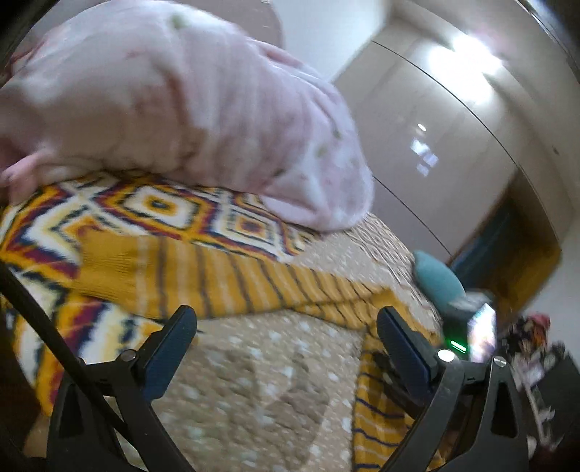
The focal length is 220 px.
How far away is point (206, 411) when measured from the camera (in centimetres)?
10.3

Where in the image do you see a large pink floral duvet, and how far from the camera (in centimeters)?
(174, 120), 20.0 centimeters

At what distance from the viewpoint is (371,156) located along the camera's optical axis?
6.250ft

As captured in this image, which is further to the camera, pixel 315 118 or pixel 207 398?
pixel 315 118

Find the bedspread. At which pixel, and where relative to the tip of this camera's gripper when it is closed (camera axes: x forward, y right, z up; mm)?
(254, 381), offset (11, -24, -68)

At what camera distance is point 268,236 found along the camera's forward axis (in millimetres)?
341

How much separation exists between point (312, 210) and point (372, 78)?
7.054 feet

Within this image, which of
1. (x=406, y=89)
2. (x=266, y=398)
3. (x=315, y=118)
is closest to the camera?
(x=266, y=398)

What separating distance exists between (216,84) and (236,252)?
208 millimetres

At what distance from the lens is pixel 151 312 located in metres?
0.134

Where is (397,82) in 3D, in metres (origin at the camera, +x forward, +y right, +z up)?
(1.577, 1.100, 1.598)

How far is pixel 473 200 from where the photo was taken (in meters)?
1.605

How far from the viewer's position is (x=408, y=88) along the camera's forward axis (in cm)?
155.9

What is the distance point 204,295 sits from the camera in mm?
179

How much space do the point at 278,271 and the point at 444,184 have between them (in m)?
2.180

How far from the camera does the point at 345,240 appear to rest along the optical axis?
58.5 centimetres

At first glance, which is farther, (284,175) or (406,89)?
(406,89)

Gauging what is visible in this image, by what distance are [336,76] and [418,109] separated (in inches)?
34.34

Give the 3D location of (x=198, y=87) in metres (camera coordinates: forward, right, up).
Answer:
(0.188, -0.098, 0.172)
